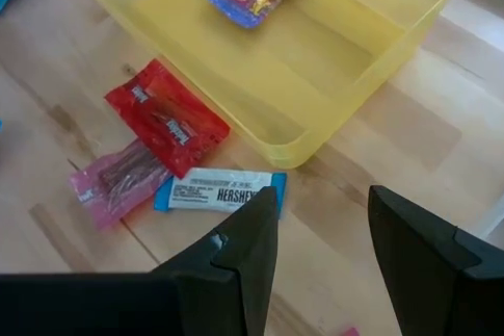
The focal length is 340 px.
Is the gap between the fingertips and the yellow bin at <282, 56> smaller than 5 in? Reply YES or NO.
NO.

